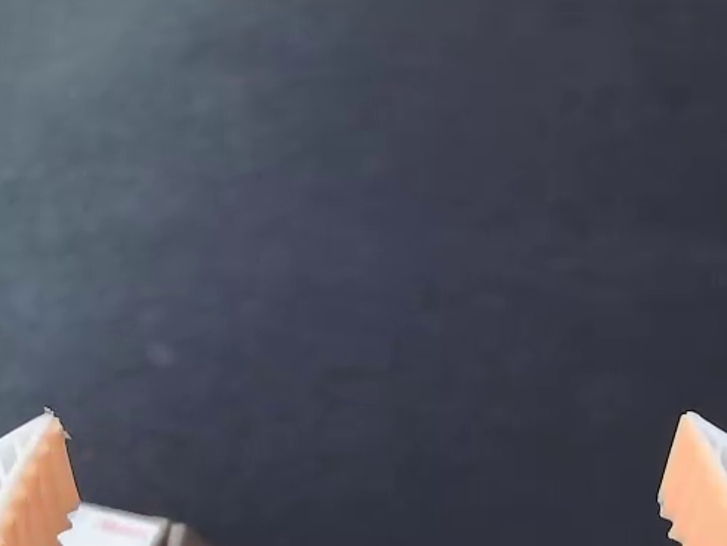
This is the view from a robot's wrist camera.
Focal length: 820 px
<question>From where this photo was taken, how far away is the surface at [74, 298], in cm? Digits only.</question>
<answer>52.9</answer>
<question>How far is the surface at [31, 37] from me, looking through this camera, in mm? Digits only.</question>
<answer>783</answer>
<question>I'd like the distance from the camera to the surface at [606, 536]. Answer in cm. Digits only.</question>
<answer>37.0</answer>
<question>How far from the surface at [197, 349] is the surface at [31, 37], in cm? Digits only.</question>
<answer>50.0</answer>
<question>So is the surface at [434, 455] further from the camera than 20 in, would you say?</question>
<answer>no</answer>
